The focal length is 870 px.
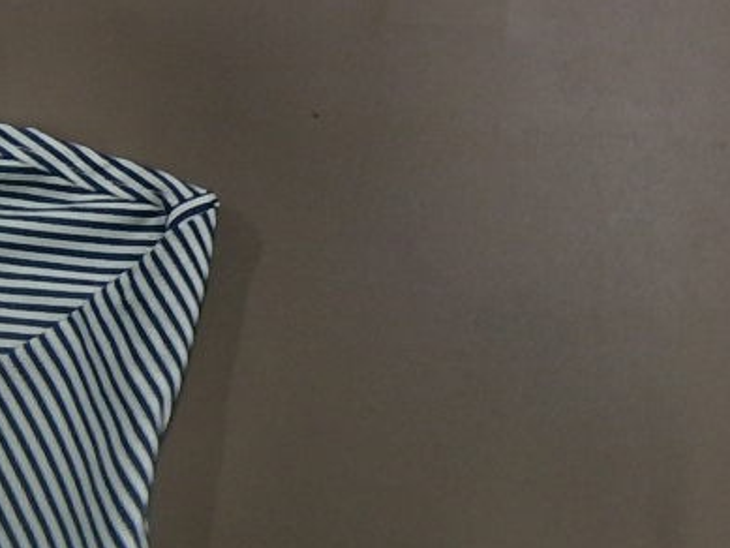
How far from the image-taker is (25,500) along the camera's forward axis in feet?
1.070

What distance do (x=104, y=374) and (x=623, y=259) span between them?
20.6 cm

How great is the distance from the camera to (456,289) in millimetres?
338

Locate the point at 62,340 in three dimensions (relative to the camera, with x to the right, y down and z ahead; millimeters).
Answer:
(-117, 26, 345)

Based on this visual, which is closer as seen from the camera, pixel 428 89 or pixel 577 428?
pixel 577 428

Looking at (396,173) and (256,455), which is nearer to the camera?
(256,455)

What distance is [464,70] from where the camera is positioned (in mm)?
369

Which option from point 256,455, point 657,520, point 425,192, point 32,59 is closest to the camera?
point 657,520

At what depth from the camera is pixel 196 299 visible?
34.2 centimetres

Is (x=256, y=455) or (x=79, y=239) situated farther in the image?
(x=79, y=239)

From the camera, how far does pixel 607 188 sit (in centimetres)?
34.6

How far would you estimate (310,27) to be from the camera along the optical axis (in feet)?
1.255

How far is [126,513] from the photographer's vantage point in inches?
12.48

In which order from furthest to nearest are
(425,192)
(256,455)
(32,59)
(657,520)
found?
1. (32,59)
2. (425,192)
3. (256,455)
4. (657,520)

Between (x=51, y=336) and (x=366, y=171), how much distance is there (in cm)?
14.0

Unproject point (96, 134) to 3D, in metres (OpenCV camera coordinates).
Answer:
(-0.113, -0.059, 0.375)

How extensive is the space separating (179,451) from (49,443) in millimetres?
49

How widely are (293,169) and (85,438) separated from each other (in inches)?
5.22

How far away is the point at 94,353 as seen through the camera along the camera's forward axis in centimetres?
34.1

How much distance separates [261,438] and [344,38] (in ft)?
0.572

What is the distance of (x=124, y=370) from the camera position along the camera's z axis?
33.7cm

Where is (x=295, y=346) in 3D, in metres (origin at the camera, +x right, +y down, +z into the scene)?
(-0.027, 0.028, 0.337)

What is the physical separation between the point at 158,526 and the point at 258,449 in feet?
0.146
